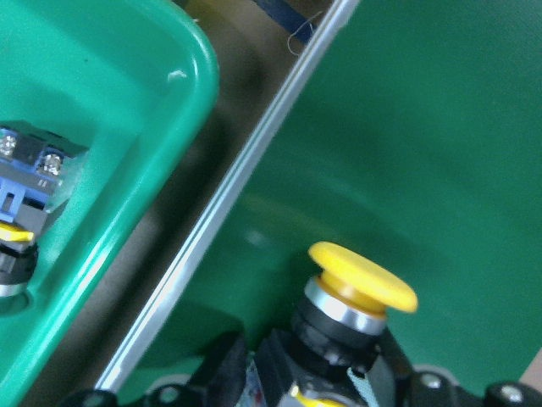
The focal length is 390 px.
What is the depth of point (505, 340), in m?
0.17
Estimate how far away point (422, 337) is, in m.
0.16
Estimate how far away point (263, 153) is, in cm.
13.2
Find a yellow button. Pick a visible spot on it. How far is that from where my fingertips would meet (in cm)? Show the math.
Where the fingertips would meet: at (302, 348), depth ≈ 16.0 cm
Yellow button: at (352, 279), depth ≈ 12.6 cm
Ahead = object depth − fingertip depth = 12.6 − 16.0 = -3.4 cm
Right of the fingertips ≈ 1.4 cm
Down from the fingertips ≈ -3.5 cm
Total distance = √(ahead² + right² + down²) = √((-3.4)² + 1.4² + (-3.5)²) = 5.1 cm
